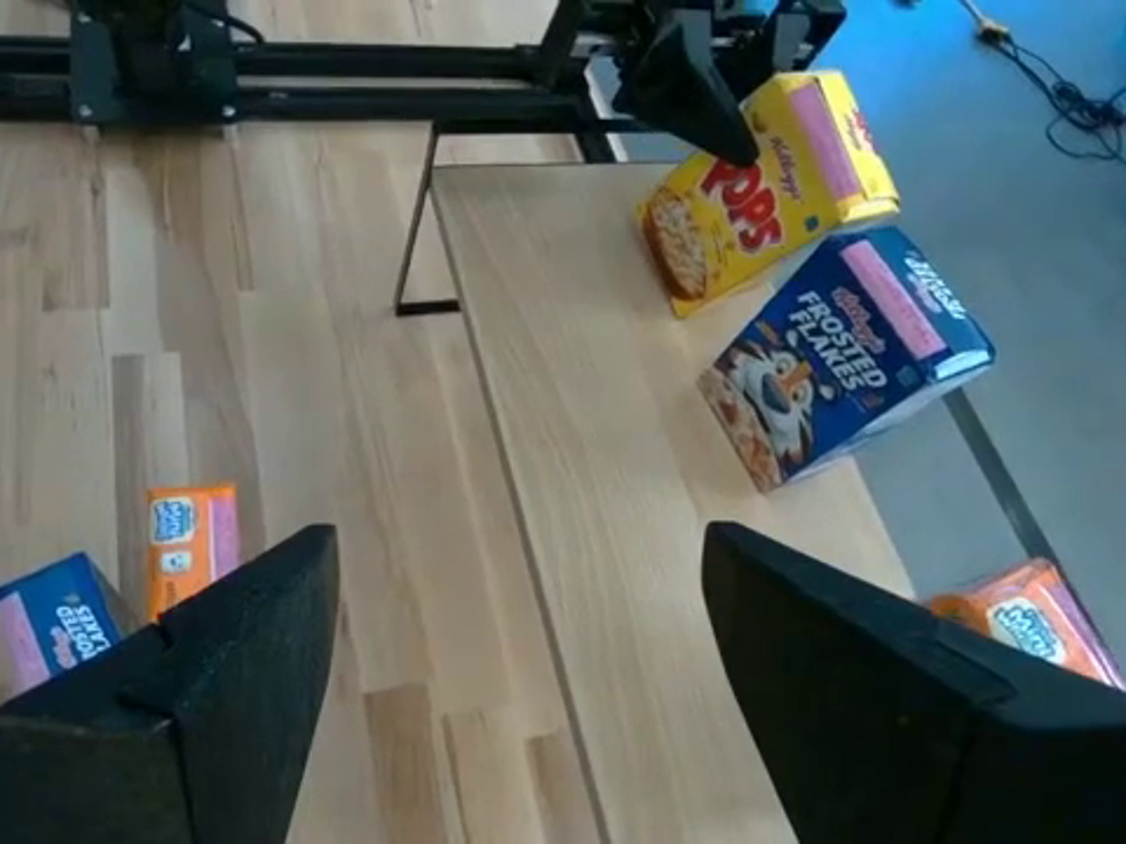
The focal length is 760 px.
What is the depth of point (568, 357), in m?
0.412
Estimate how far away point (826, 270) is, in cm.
32.1
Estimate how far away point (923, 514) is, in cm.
164.3
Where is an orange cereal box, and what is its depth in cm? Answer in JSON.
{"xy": [1019, 608], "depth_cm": 24.9}
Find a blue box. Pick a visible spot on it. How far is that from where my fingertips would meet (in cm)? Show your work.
Where the fingertips would meet: at (531, 552), depth ≈ 10.9 cm
Blue box: at (862, 341), depth ≈ 31.2 cm
Forward = object depth − fingertip depth = 31.2 − 10.9 = 20.3 cm
Right of the fingertips ≈ 15.6 cm
Down from the fingertips ≈ -5.2 cm
Total distance = √(forward² + right² + down²) = √(20.3² + 15.6² + (-5.2)²) = 26.1 cm
